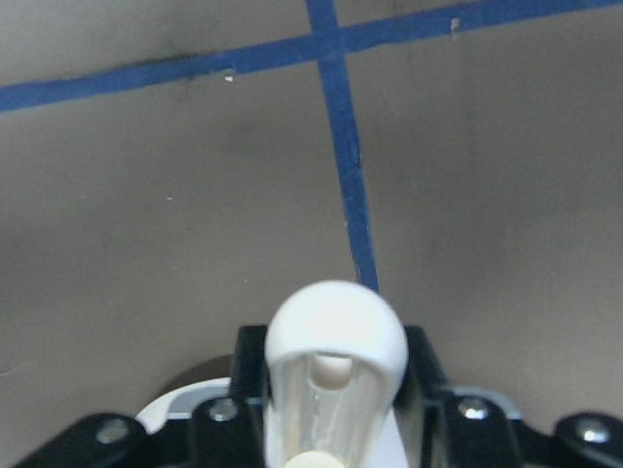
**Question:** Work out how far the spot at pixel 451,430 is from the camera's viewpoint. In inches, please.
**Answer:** 3.9 inches

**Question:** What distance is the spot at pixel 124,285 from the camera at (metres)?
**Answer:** 0.276 metres

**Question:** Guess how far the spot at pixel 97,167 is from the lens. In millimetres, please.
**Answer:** 247 millimetres

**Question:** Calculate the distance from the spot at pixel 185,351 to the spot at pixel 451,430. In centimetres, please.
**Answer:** 21.4 centimetres

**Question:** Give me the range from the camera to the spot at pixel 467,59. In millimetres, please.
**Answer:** 225 millimetres

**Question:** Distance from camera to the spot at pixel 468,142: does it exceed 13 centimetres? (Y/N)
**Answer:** Y

